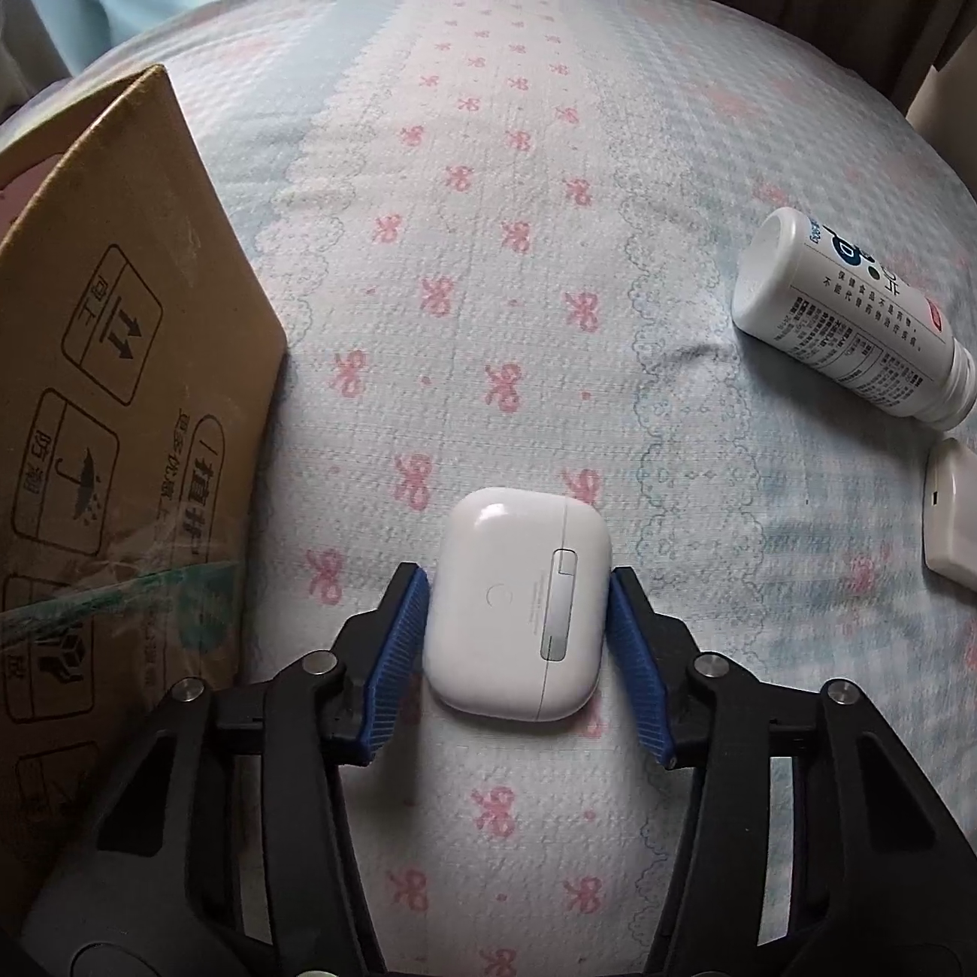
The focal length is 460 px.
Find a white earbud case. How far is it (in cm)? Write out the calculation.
Position in the image: (518, 606)
Edges: (431, 593), (606, 618)
Span in the image = sqrt((606 - 431)^2 + (618 - 593)^2) = 177 px
Physical span: about 4.4 cm
Distance = focal length * physical span / span in the image = 460 * 4.4 / 177 = 11.4 cm
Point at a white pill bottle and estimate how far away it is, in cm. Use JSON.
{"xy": [856, 313], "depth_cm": 11.5}
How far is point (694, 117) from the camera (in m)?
0.20
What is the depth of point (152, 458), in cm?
7.3
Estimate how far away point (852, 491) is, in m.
0.14
